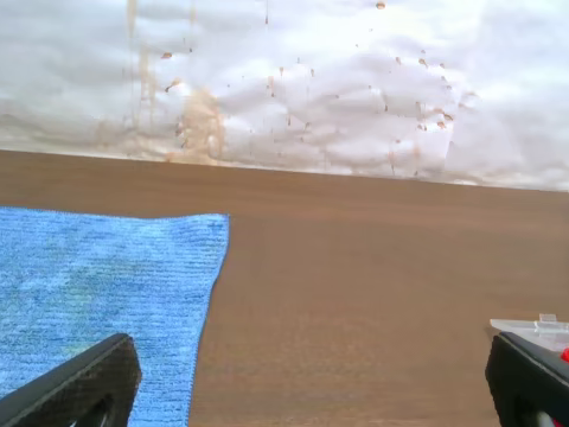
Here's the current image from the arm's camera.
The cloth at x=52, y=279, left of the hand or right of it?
left
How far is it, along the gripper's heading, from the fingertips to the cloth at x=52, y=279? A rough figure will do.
approx. 198 mm
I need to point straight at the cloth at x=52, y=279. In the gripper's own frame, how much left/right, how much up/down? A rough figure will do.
left: 241 mm / down: 133 mm
